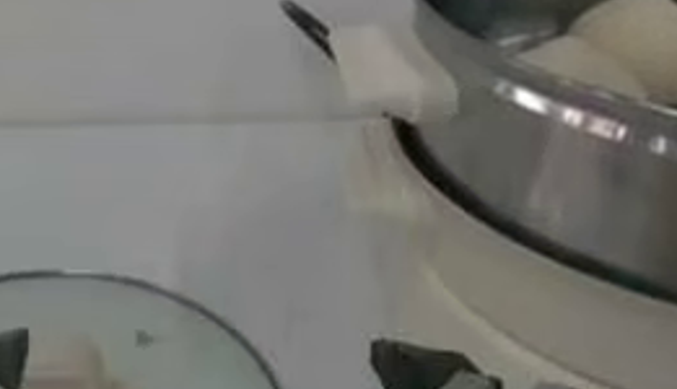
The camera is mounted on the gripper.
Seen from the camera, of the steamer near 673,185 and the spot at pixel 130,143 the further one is the spot at pixel 130,143.
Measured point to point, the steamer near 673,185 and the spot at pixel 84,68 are 50 centimetres apart.
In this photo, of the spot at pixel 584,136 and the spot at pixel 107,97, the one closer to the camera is the spot at pixel 584,136.
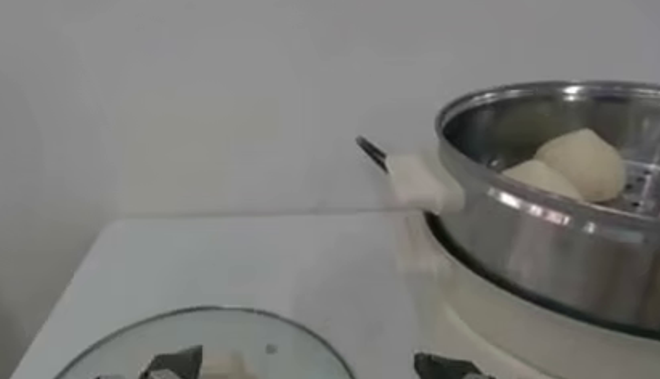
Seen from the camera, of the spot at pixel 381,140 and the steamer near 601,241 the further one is the spot at pixel 381,140.
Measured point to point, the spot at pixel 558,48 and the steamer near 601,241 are 43 centimetres apart.
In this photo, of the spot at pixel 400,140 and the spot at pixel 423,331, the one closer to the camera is the spot at pixel 423,331.
